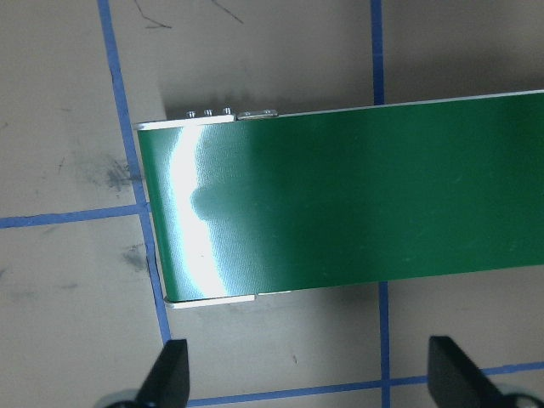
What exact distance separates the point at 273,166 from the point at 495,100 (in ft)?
0.621

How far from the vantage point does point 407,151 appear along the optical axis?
32.7 centimetres

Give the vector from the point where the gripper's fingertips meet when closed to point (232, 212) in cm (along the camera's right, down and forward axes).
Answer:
(-4.9, -5.0, 17.4)

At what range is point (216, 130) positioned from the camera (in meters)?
0.316

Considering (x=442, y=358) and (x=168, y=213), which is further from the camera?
(x=168, y=213)

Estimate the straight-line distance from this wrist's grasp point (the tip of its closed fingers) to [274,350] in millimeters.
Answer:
305

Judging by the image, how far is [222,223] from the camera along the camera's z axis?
337 millimetres

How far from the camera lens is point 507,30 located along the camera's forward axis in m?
0.367

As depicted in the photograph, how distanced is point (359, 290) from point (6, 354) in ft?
1.308

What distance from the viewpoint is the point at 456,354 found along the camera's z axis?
0.129m

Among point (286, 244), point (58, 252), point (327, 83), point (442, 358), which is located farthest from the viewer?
point (58, 252)

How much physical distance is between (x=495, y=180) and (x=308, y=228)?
165 millimetres

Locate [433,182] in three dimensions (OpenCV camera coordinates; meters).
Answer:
(0.135, -0.018, 0.334)

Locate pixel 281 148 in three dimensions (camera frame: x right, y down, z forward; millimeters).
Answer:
(5, -45, 322)

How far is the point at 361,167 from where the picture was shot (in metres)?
0.329

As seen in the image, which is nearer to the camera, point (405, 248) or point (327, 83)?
point (405, 248)

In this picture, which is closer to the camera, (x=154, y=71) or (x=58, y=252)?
(x=154, y=71)

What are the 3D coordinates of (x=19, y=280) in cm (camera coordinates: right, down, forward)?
(-27.0, 8.1, 41.2)

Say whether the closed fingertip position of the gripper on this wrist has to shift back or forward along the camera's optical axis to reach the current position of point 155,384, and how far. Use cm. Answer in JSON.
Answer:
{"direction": "back", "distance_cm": 4.6}

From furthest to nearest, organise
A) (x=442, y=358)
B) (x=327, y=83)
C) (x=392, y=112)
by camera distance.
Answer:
(x=327, y=83) > (x=392, y=112) > (x=442, y=358)

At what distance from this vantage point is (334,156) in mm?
326

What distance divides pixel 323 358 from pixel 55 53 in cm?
41.5

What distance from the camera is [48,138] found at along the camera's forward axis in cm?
37.6

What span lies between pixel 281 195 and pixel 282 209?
0.042ft

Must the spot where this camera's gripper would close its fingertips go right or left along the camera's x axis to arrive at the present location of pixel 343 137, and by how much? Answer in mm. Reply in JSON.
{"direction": "right", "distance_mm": 44}

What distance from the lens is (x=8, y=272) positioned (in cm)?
41.0

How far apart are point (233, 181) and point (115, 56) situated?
0.164 m
